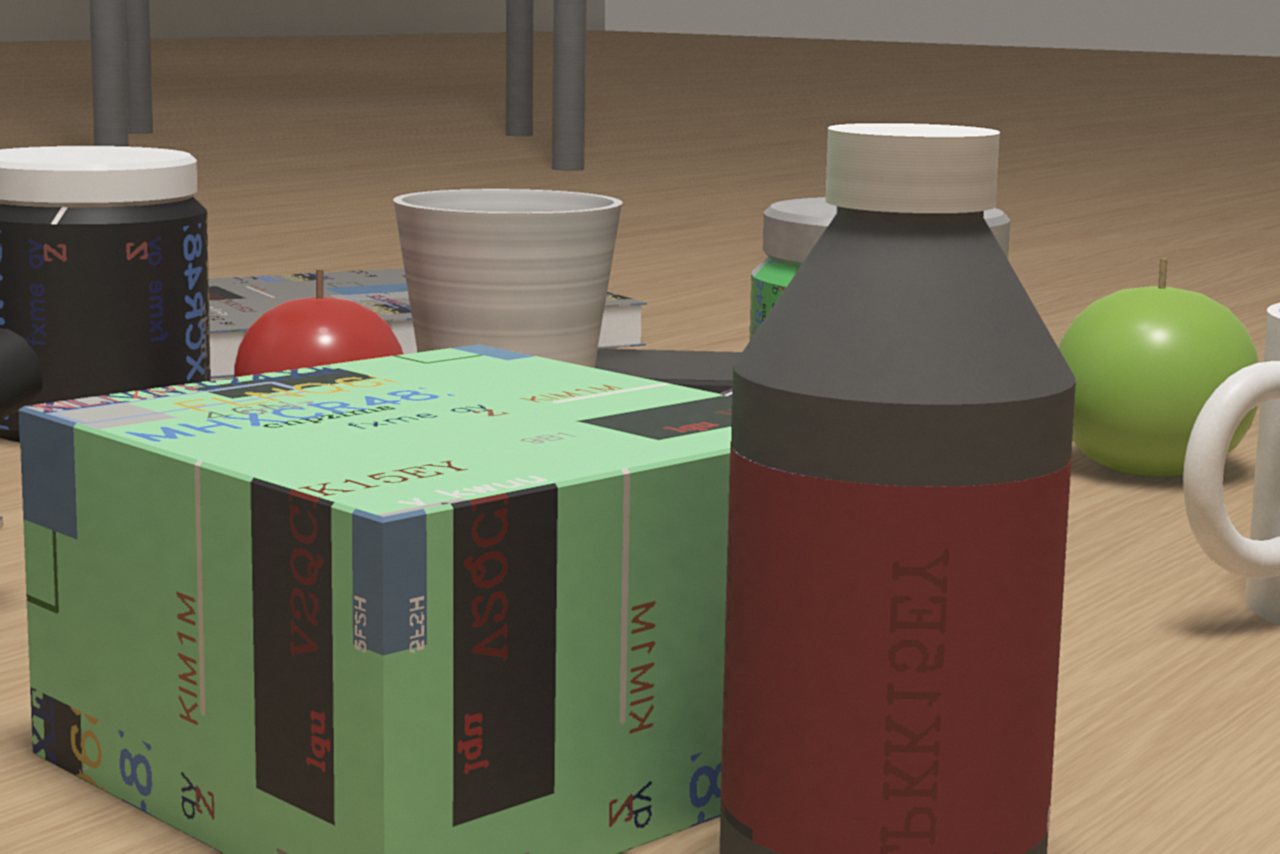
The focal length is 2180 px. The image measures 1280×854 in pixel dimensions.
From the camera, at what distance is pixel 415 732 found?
0.381m

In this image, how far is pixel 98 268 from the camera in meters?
0.752

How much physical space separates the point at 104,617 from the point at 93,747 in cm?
3.0

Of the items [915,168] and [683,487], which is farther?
[683,487]

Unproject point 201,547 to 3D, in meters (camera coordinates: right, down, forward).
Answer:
(-0.083, 0.023, 0.410)

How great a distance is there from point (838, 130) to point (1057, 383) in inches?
2.28

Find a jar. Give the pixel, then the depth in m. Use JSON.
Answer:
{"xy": [104, 269], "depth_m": 0.752}

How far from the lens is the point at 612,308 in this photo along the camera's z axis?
38.84 inches

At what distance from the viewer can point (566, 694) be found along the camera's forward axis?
0.406 m

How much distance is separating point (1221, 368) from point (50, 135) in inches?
63.56

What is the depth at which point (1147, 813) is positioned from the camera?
1.475 feet

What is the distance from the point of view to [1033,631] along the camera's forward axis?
1.248 feet

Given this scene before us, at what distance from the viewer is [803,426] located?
0.371 metres

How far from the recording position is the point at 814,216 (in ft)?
2.020

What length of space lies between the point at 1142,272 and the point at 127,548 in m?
0.944

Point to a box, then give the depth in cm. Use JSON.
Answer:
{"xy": [386, 604], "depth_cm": 37.2}

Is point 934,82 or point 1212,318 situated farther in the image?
point 934,82

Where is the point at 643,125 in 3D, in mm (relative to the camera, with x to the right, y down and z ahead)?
(4, -333, 2407)
